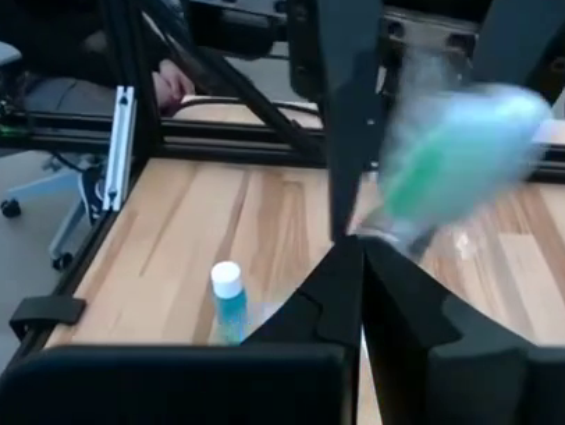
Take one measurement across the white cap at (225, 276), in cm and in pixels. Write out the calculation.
Physical span ≈ 2.8 cm
Endpoints: (224, 262), (228, 297)
Span in the image = √((228 − 224)² + (297 − 262)²) = 35 px
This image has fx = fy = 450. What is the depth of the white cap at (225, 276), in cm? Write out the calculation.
Distance = focal length × physical span / span in the image = 450 × 2.8 / 35 = 36.0 cm
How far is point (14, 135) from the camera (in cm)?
62.6
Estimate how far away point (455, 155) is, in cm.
10.7
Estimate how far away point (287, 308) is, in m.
0.069
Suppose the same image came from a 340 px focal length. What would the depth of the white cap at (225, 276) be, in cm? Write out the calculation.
Distance = focal length × physical span / span in the image = 340 × 2.8 / 35 = 27.2 cm
